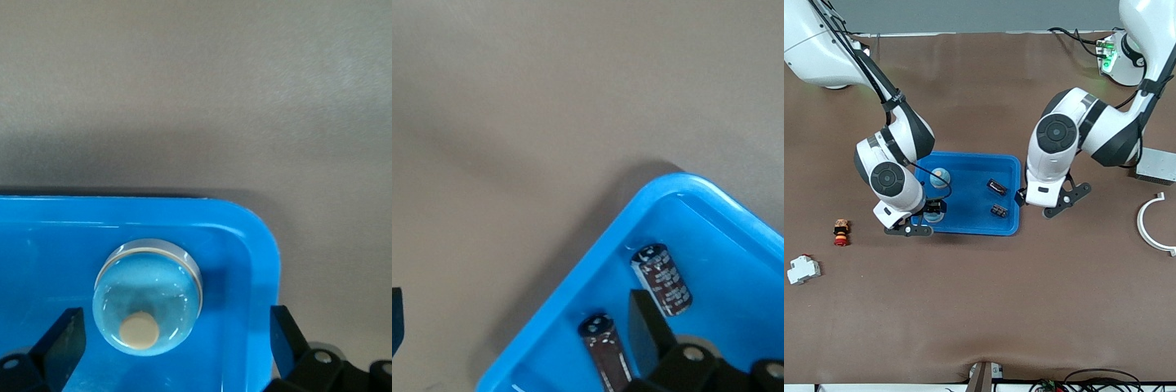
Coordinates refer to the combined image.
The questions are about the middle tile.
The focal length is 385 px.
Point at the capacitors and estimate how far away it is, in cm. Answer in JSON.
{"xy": [606, 356], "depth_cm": 29.2}
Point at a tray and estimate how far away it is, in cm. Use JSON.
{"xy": [684, 188], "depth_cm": 26.2}
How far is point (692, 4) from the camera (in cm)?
27.2
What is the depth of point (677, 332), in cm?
31.0
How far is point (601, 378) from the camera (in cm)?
29.6
